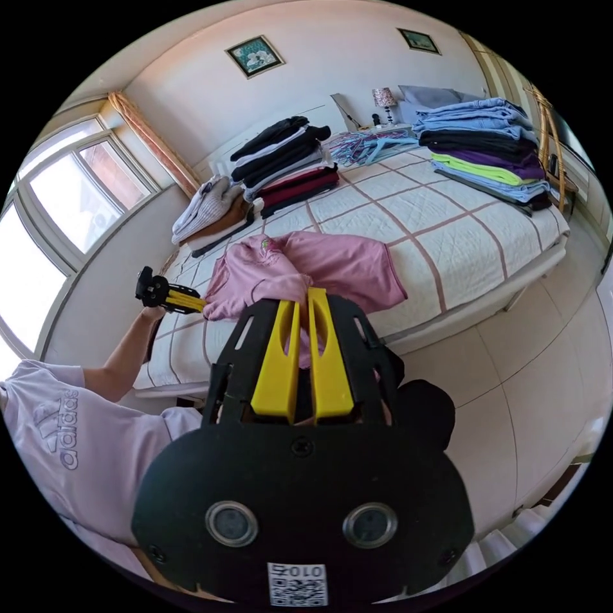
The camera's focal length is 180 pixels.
Input: What depth would a depth sensor at the camera report for the spot at x=210, y=257? A rough figure will do. Say it as you would aloud.
Output: seven hundred thirty-four millimetres
Input: What depth would a depth sensor at the camera report for the spot at x=229, y=166? A rough figure will do. Say it as you would aloud.
Output: one thousand seven hundred nine millimetres
Input: What depth would a depth sensor at the camera report for the spot at x=421, y=186? A rough figure will do. Say it as you would aloud.
Output: four hundred twenty-four millimetres
Input: What depth would a depth sensor at the camera report for the spot at x=188, y=228? A rough figure will do. Say it as you would aloud.
Output: six hundred seventy-four millimetres
